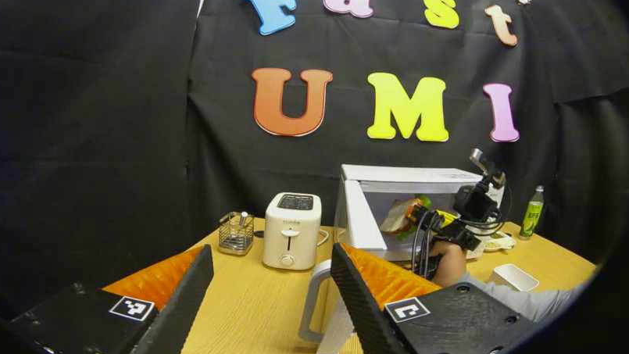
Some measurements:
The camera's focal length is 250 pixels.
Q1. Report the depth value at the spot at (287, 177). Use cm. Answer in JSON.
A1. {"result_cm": 90.0}

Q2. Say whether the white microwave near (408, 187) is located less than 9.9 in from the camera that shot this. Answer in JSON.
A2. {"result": false}

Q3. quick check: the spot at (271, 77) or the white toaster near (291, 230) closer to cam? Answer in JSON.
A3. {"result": "white toaster near (291, 230)"}

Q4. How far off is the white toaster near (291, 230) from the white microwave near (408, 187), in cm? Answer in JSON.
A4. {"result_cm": 24.8}

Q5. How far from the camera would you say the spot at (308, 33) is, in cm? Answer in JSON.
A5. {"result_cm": 82.1}

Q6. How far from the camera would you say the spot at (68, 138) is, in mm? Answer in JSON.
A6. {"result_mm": 414}

